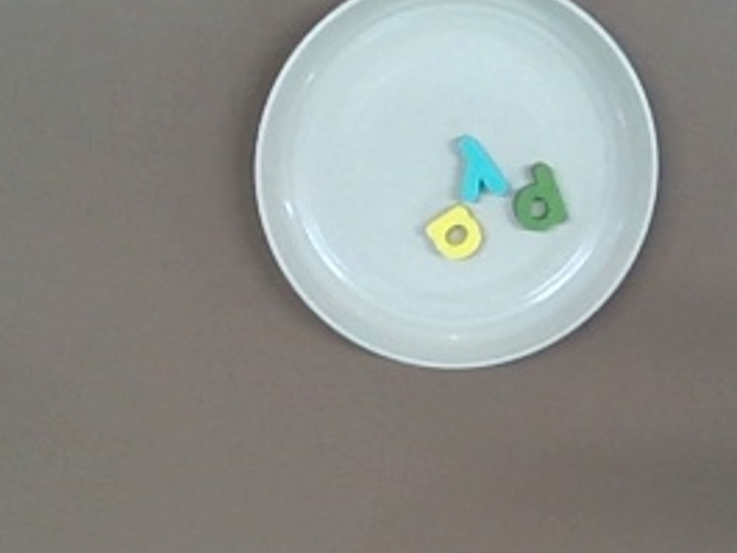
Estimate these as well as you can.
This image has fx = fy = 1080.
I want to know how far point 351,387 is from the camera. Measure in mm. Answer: 584 mm
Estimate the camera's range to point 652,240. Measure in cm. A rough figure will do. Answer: 56 cm
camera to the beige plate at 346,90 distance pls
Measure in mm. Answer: 540 mm
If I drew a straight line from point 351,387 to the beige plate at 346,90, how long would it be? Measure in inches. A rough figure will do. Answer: 6 in
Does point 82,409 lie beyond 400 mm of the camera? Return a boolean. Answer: True
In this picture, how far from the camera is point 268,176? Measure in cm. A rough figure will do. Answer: 54 cm
